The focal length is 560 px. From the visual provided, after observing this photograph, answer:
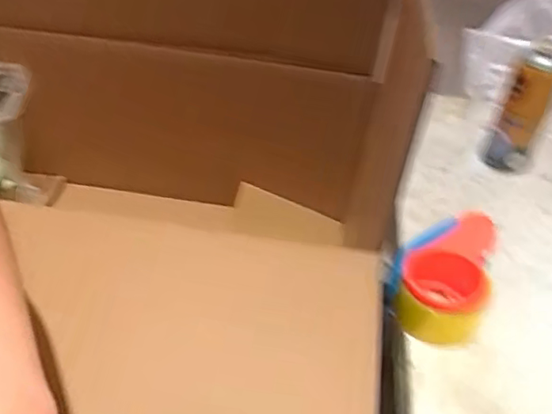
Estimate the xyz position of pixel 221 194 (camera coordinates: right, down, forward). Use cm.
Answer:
(-11.1, -2.6, 113.6)

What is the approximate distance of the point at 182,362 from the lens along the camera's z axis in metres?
0.624

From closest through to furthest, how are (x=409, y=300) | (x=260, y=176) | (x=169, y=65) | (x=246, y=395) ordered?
(x=409, y=300), (x=246, y=395), (x=169, y=65), (x=260, y=176)

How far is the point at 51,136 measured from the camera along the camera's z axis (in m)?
1.159

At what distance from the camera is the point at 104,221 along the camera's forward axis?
604 mm

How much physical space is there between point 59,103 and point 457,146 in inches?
29.92

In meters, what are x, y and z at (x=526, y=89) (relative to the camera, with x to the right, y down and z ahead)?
(0.316, -0.148, 0.717)

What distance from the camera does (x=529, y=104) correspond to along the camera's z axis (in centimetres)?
72.8

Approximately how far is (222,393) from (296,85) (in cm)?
53.8

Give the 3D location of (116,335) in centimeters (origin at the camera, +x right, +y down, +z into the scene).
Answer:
(-17.9, 14.4, 63.1)

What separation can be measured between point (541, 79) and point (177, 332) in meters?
0.534

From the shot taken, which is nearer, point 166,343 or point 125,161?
point 166,343

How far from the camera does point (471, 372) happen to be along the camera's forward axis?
21.00 inches

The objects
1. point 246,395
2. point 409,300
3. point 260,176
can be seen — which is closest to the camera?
point 409,300

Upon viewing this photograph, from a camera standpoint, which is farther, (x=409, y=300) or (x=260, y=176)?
(x=260, y=176)

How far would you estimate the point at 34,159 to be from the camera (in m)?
1.186

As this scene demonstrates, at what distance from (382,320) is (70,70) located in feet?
2.592

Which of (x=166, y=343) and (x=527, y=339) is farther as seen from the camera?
(x=166, y=343)

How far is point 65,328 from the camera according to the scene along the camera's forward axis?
62.9 centimetres

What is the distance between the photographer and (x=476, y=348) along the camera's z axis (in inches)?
21.71

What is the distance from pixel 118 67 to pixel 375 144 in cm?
47.8

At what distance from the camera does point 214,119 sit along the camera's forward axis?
1037 mm

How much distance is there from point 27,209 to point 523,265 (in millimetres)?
545
